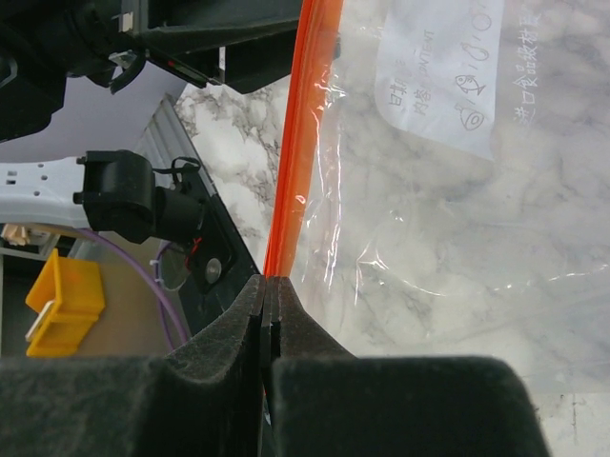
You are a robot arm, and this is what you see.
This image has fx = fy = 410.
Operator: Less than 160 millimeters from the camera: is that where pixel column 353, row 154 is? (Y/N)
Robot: N.
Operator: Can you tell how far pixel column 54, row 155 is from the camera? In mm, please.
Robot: Its depth is about 677 millimeters.
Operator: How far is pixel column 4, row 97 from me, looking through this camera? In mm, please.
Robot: Depth: 274 millimeters.
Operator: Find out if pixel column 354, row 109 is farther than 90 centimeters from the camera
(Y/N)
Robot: N.
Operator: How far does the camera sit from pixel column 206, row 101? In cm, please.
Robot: I'd say 59.8 centimeters.
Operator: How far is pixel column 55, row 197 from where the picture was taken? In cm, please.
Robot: 39.8 centimeters from the camera.
